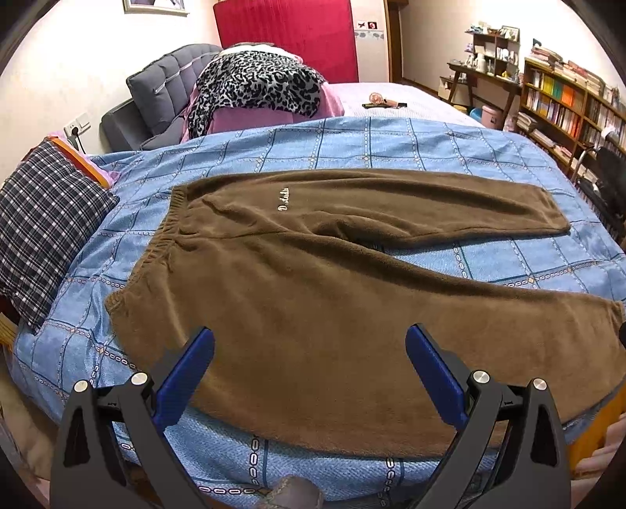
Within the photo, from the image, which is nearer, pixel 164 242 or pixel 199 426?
pixel 199 426

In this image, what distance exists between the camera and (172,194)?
0.441 m

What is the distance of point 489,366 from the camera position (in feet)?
0.647

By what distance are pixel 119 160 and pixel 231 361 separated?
35.51 inches

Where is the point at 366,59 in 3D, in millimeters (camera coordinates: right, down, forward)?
(800, -2885, 2548)

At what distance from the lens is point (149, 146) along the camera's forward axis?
93.8cm

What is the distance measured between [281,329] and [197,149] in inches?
24.22

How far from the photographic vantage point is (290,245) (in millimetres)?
338

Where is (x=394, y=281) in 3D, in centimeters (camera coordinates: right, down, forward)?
(10.7, 2.9, 29.4)

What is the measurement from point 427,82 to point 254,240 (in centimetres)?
518.4

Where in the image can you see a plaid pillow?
(47, 223)

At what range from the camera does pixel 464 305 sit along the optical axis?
0.831 feet

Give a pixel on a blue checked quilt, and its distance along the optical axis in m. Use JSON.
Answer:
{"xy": [391, 141], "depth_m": 0.561}

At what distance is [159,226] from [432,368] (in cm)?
48.9

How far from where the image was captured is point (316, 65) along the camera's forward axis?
8.113 ft

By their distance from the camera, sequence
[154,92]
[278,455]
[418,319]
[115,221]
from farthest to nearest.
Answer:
[154,92]
[115,221]
[418,319]
[278,455]

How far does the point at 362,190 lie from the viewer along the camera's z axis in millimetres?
432

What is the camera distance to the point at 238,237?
0.362m

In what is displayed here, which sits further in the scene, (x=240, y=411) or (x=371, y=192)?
(x=371, y=192)
